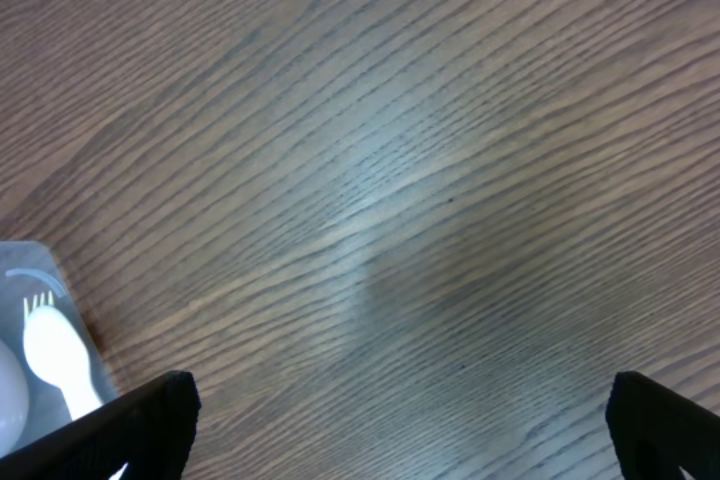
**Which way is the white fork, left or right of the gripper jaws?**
left

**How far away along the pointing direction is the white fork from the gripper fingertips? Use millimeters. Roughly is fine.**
131

